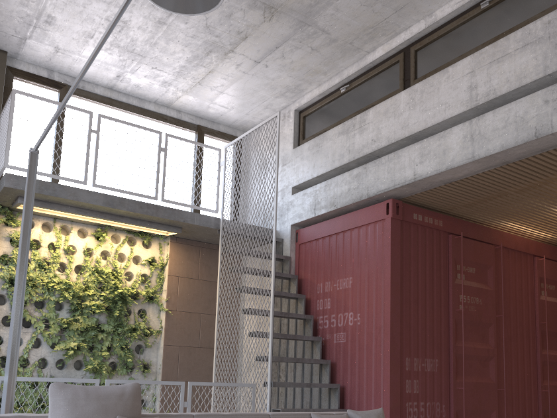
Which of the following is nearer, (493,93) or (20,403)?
(493,93)

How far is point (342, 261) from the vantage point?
7.38m

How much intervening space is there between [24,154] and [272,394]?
15.1 ft

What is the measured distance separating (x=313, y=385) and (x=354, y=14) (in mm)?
4235

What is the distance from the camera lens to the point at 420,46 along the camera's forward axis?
22.8 feet

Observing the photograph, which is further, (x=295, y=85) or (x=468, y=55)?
(x=295, y=85)

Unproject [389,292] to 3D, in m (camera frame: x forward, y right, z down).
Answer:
(6.55, 1.27, 0.95)

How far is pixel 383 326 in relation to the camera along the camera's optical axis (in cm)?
655

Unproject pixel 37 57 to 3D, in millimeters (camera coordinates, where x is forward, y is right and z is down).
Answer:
(8029, -3137, -1941)

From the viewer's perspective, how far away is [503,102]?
231 inches

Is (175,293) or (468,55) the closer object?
(468,55)

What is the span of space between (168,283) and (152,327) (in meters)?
0.68

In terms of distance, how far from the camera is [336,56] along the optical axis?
25.3 feet

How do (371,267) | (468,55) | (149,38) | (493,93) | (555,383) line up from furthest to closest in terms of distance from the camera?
(555,383) > (149,38) > (371,267) > (468,55) > (493,93)

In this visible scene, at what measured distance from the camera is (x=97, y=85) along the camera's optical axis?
8646mm

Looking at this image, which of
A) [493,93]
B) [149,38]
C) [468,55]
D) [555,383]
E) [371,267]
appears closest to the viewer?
[493,93]

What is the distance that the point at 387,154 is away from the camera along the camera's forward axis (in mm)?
7210

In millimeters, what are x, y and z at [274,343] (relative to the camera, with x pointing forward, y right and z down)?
(8084, -58, 1902)

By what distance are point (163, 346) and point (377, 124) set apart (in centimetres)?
417

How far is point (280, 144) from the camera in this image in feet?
29.5

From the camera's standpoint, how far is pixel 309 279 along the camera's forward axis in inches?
311

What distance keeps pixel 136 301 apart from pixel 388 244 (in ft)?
12.2

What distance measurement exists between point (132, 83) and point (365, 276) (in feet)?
14.2
